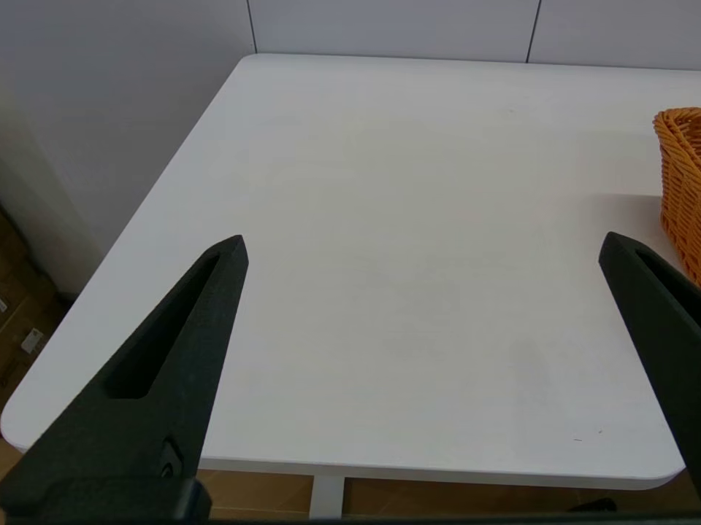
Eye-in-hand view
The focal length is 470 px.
(1) Is the separation between pixel [297, 385] and the camera under 600 mm? Write 1 for yes and 0 for no.
Solution: 1
(2) In this image, which is closer: pixel [507, 146] or pixel [50, 370]?
Solution: pixel [50, 370]
(3) I'm trying to figure out if pixel [285, 456] or pixel [328, 114] is closer to the camera. Which?
Solution: pixel [285, 456]
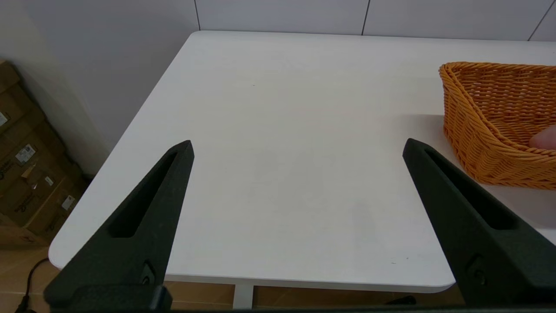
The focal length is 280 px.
(4) Is the separation between the brownish floor located at [26, 269] and the camera under 1300 mm? Write 1 for yes and 0 for no.
Solution: 1
(5) In this image, which is closer: pixel [225, 140] or pixel [177, 272]?
Solution: pixel [177, 272]
(6) I'm trying to figure out if pixel [318, 174] or pixel [296, 102] is closer to the camera. Which?
Solution: pixel [318, 174]
